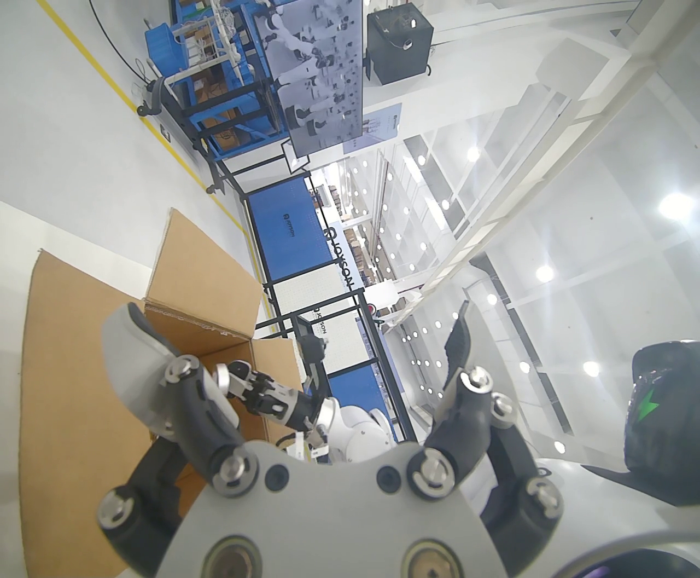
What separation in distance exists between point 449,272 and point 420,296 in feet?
2.923

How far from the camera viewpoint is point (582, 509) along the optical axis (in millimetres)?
284

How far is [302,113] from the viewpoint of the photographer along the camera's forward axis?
7.886 feet

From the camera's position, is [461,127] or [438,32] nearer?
[438,32]

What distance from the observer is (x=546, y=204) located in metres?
4.234

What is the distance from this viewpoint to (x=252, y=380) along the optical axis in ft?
1.318

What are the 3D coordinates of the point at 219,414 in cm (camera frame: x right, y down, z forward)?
(-3.3, 3.5, 7.4)

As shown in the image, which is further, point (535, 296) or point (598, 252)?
point (535, 296)

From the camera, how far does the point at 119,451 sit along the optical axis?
0.634 ft

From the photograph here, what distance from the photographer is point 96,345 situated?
200mm

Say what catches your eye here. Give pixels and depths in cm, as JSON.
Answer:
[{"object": "box", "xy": [82, 329], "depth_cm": 19.2}]

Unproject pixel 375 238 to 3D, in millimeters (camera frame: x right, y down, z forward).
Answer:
(941, -1240, 5953)

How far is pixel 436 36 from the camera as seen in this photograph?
2.984 meters

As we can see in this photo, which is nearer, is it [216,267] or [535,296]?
[216,267]

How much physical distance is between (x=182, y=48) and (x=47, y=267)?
3317 mm

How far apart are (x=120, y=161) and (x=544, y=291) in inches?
225.79

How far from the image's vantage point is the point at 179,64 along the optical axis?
2.197m

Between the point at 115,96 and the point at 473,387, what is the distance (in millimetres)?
2400
